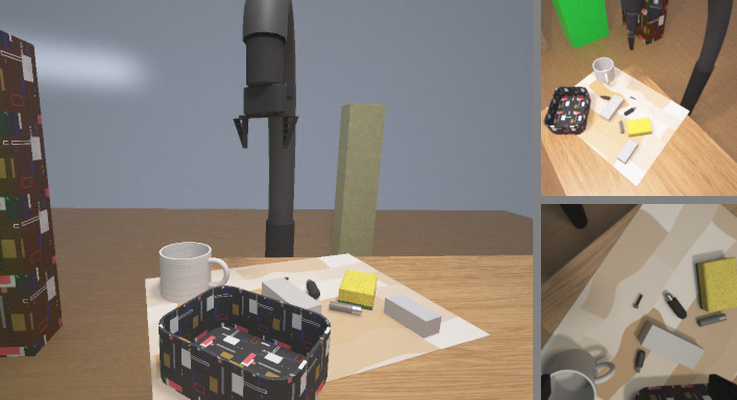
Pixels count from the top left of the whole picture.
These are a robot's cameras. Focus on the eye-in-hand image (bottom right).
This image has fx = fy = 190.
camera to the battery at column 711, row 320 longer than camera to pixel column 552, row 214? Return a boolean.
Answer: False
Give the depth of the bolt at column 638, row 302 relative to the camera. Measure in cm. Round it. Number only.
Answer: 35
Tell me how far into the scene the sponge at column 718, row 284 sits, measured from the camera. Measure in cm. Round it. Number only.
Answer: 35
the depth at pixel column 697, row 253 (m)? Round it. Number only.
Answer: 0.36
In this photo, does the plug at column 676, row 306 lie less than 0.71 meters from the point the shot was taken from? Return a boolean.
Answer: True
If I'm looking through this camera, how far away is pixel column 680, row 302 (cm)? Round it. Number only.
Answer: 37
